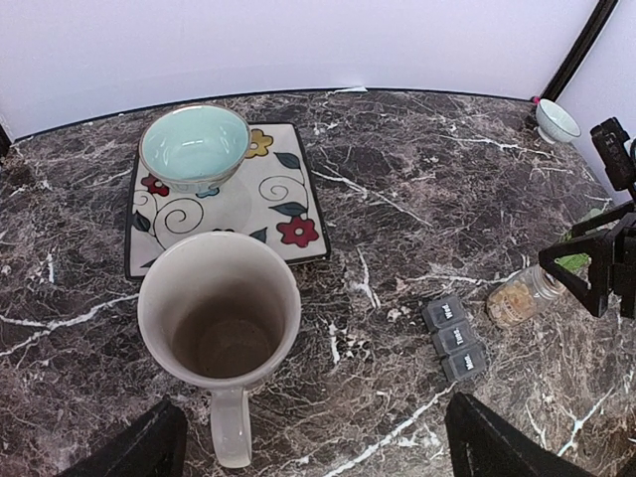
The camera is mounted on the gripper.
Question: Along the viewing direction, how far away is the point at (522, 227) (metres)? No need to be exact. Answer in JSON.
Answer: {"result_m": 0.43}

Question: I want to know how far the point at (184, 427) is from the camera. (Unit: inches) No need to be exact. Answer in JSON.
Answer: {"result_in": 4}

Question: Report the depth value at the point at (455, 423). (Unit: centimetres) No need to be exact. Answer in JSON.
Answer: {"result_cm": 9}

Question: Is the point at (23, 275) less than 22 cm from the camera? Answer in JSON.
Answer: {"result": false}

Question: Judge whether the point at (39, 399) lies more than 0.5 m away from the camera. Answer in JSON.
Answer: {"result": false}

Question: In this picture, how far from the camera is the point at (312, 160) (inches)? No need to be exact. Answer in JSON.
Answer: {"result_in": 17}

